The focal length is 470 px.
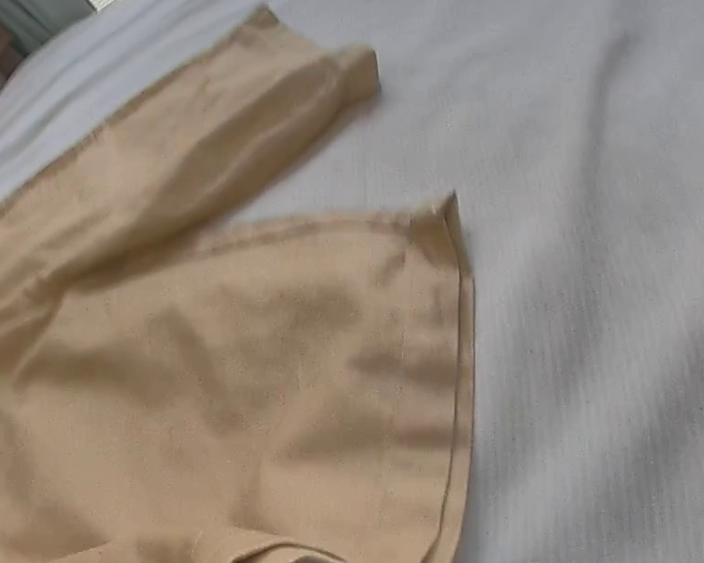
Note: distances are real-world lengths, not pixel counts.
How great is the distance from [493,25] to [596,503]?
0.277m

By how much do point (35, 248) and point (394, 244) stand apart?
0.266 meters

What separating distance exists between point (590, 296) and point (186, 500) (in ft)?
0.535

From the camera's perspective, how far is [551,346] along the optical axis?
0.162 metres

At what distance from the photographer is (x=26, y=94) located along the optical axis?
798 mm

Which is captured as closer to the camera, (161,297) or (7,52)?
(161,297)

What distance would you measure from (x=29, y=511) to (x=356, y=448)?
0.518 ft

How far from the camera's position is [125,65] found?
21.83 inches

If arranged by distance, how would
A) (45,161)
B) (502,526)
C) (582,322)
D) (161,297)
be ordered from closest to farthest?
(502,526) → (582,322) → (161,297) → (45,161)

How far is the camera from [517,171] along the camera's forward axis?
0.700ft

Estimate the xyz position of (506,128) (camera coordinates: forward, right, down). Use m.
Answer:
(0.232, 0.076, -0.073)

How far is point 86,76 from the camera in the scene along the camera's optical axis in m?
0.620

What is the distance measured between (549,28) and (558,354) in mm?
211

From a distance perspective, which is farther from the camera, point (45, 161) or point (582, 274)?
point (45, 161)

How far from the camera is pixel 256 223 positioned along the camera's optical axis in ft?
0.820

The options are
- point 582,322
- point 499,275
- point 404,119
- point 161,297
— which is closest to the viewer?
point 582,322

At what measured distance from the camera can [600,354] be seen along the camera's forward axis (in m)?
0.154

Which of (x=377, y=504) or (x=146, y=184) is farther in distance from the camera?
(x=146, y=184)

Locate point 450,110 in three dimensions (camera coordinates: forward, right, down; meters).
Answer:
(0.254, 0.055, -0.089)

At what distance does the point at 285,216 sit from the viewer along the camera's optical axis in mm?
245

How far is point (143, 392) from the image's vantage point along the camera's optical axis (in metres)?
0.190

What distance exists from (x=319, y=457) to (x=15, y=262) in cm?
29.4

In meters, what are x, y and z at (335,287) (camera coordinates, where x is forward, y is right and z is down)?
(0.196, -0.007, 0.003)
